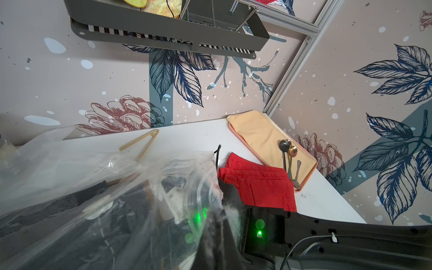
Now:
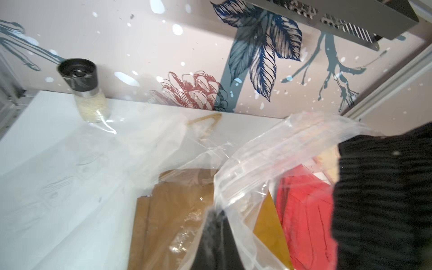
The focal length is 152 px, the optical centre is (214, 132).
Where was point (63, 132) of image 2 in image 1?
out of view
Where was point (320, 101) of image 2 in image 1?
[246, 96]
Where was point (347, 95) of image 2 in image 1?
[265, 87]
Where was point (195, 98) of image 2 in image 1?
[128, 121]
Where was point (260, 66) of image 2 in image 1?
[183, 80]
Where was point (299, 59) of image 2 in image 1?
[214, 68]
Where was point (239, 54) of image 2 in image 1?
[159, 74]
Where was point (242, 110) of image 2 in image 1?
[180, 120]
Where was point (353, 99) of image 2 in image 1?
[270, 89]
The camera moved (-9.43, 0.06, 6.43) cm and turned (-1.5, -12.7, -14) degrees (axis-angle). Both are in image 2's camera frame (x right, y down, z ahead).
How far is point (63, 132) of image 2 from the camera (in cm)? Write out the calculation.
Match in image 1: out of view, so can't triangulate
Depth ≈ 34.9 cm
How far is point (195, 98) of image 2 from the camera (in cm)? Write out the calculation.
Match in image 1: (128, 121)
Lens distortion: small
Without the rotation = (128, 121) rotated by (1.5, 12.7, 14) degrees = (173, 103)
Shift in x = 173 - 195 = -22 px
Pixels from centre = 173 - 214 = -41 px
Depth = (focal length * move right - pixels from centre * move ahead) / shift = (152 * (-9.43) - (-41) * 6.43) / (-22) = (-1433.36 - (-263.63)) / (-22) = -1169.73 / (-22) = 53.2 cm
